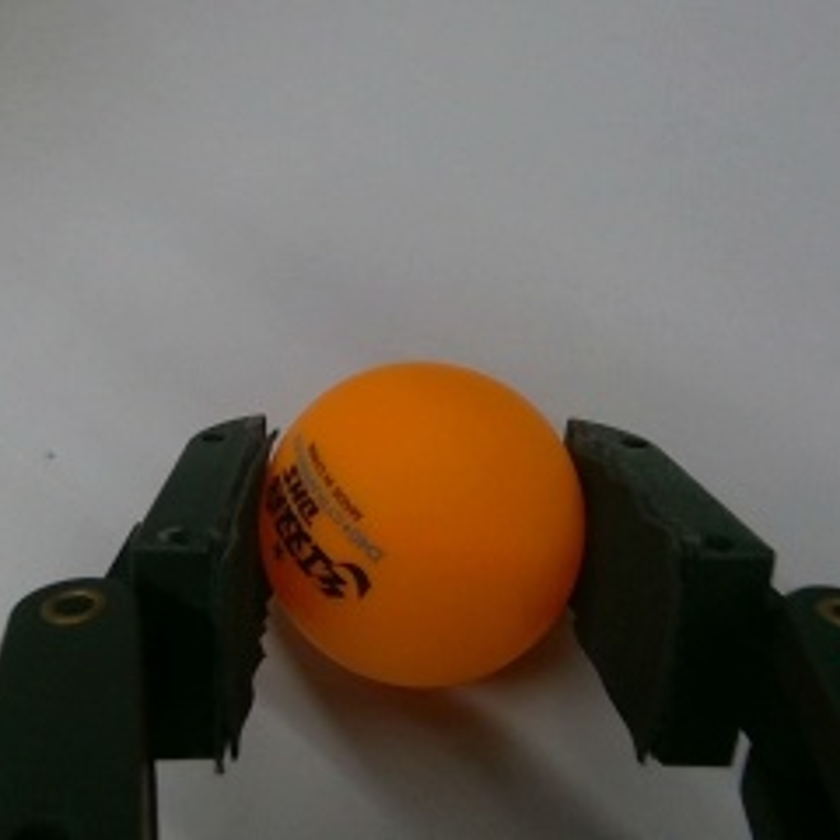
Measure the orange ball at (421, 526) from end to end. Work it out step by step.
Actual span ≈ 3.2 cm
Edges: (421, 365), (421, 687)
Span in pixels = 687 - 365 = 322 px
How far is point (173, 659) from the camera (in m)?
0.067
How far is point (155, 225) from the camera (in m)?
0.153
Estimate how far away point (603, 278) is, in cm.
13.9
